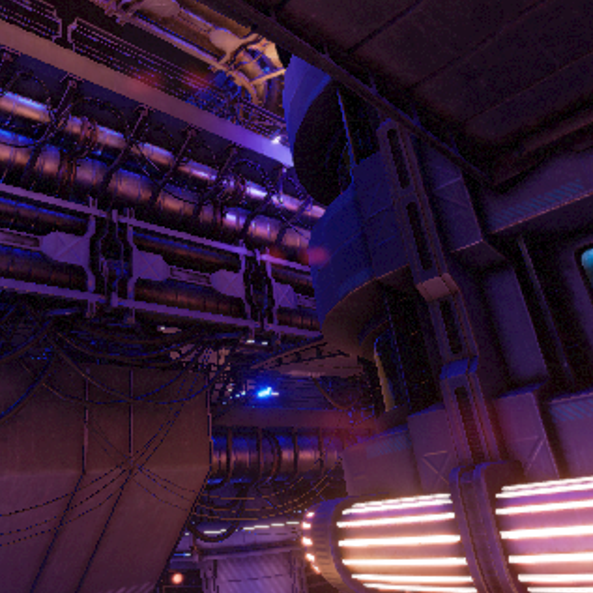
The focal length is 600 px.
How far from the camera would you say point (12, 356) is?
12421 millimetres

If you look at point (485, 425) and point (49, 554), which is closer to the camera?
point (485, 425)

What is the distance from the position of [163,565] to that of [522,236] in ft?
56.4

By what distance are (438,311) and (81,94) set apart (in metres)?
10.5

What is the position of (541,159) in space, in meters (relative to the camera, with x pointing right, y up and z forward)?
(2.45, 1.42, 6.15)

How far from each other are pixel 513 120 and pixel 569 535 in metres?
3.54

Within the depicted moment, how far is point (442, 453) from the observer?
249 inches

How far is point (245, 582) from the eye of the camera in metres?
33.2

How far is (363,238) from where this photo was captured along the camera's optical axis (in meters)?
7.57

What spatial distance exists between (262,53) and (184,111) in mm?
6719

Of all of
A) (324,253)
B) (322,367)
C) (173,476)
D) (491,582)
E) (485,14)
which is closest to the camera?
(485,14)

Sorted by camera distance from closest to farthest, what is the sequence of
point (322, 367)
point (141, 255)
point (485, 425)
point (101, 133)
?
point (485, 425)
point (101, 133)
point (141, 255)
point (322, 367)

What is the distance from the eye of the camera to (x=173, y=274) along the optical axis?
51.4 feet

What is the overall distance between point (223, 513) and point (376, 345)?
1099 inches

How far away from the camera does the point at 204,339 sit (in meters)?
16.9

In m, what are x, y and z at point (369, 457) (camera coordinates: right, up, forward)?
(0.80, -1.77, 7.55)

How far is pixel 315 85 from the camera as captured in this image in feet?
28.4

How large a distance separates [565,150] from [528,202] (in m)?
0.62

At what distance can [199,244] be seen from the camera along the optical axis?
16569 millimetres

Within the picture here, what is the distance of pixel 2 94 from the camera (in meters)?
11.6

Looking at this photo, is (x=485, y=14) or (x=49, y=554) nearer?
(x=485, y=14)

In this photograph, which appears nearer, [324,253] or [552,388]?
[552,388]

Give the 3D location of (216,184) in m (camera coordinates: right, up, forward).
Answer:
(-2.29, 3.21, 16.39)
